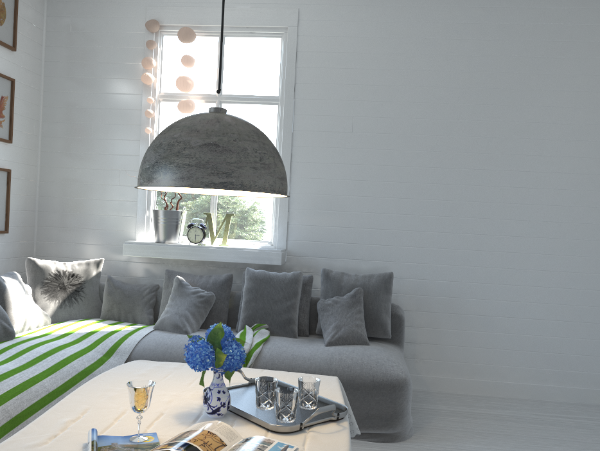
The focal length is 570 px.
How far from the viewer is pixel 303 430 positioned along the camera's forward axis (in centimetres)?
213

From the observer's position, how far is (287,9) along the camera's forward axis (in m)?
5.39

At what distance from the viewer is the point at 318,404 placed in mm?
2408

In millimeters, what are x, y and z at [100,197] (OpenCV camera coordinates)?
(-1956, -277, 5600)

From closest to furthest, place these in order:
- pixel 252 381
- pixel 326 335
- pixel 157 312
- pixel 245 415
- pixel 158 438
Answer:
pixel 158 438 → pixel 245 415 → pixel 252 381 → pixel 326 335 → pixel 157 312

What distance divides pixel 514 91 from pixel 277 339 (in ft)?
10.1

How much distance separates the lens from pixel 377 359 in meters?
4.17

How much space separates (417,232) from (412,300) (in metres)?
0.63

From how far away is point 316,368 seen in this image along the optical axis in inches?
160

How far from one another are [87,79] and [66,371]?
123 inches

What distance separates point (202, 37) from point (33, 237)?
2.57 meters

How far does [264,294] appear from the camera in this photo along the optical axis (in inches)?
188

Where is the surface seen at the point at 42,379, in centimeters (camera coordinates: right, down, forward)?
(-154, 92, 340)

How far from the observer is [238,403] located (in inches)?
93.4

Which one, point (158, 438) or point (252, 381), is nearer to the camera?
point (158, 438)

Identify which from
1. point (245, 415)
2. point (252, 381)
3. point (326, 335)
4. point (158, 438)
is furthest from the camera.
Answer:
point (326, 335)

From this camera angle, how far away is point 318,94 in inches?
211

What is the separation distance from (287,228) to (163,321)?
4.79 feet

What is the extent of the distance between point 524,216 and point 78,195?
14.0ft

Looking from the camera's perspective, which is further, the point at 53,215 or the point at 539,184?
the point at 53,215

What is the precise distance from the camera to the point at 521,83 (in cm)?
517

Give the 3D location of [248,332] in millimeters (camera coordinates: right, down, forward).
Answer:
(-405, 845, 4506)
